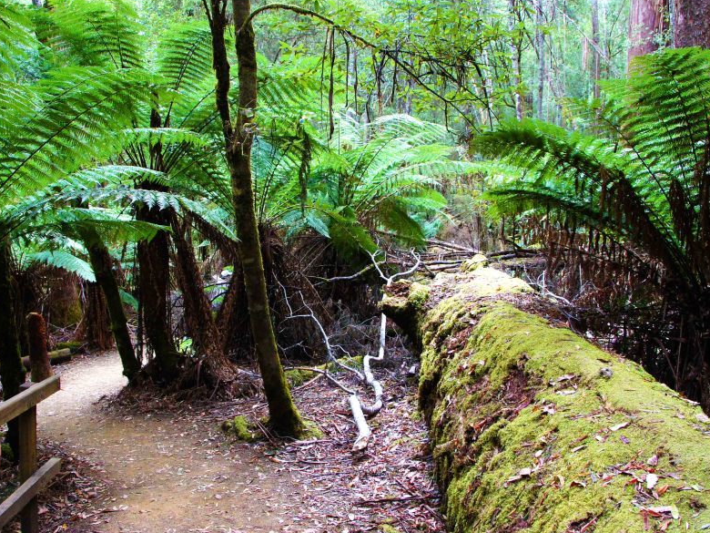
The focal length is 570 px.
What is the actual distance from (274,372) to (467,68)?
96.1 inches

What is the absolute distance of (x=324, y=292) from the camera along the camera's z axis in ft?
24.1

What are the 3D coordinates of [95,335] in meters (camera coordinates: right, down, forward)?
(-3.55, 0.94, 7.60)

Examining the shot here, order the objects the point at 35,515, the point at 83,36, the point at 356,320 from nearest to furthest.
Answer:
the point at 35,515 < the point at 83,36 < the point at 356,320

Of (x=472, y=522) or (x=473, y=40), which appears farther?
(x=473, y=40)

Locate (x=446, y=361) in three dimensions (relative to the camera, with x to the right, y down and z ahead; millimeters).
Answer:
(618, 642, 3865)

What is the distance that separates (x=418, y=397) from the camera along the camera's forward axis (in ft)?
14.7

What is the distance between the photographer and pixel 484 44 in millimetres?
3466

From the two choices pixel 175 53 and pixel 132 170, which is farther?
pixel 175 53

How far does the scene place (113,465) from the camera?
12.6 feet

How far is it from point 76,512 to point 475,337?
2560 millimetres

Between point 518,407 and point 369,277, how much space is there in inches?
195

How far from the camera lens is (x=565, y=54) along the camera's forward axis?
2518 centimetres

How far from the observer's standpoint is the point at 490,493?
7.79 feet

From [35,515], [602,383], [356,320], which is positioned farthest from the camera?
[356,320]

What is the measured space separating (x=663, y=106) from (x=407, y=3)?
5.34ft

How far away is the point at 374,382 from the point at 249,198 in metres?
2.22

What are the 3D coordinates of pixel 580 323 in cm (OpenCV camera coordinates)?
(140, 36, 357)

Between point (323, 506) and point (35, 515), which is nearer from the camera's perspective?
point (35, 515)

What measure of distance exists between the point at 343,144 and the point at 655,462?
6891 millimetres

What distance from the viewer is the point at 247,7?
3.69 m

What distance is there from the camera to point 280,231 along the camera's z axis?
660cm

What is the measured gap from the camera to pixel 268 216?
6.17 meters
